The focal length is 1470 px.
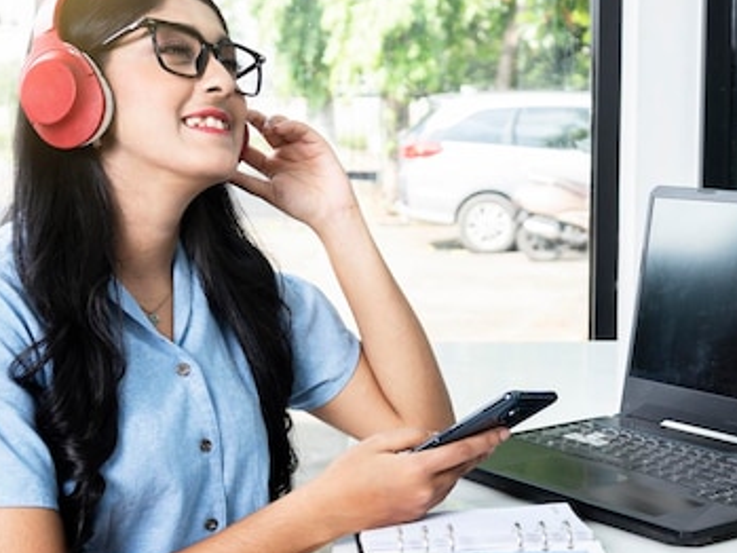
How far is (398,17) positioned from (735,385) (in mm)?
1846

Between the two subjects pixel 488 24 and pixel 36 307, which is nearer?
pixel 36 307

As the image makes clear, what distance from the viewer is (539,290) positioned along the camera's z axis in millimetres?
3272

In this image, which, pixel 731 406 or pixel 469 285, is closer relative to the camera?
pixel 731 406

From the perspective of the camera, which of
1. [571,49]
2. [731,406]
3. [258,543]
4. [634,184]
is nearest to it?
[258,543]

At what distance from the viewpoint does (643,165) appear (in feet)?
7.83

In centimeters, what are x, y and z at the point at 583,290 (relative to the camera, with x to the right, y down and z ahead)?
(48, 3, 326)

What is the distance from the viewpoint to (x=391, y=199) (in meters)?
3.27

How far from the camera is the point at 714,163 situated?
2321 mm

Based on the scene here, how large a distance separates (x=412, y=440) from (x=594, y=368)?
3.50 ft

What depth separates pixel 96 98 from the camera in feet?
4.42

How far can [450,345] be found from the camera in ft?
8.74

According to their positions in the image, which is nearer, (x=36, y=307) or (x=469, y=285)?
(x=36, y=307)

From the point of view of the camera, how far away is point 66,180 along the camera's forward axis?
1.40 meters

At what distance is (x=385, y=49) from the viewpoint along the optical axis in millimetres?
3185

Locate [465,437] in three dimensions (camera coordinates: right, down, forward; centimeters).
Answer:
(8, 14, 123)

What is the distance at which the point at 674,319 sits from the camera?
158cm

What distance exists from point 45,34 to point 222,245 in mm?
285

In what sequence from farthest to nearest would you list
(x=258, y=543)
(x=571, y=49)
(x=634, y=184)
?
(x=571, y=49)
(x=634, y=184)
(x=258, y=543)

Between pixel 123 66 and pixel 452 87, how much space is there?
1.87 meters

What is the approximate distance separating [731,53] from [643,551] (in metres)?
1.26

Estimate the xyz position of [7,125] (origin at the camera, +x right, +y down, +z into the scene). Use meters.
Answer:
(-0.79, -0.33, 3.27)

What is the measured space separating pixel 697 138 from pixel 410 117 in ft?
3.18
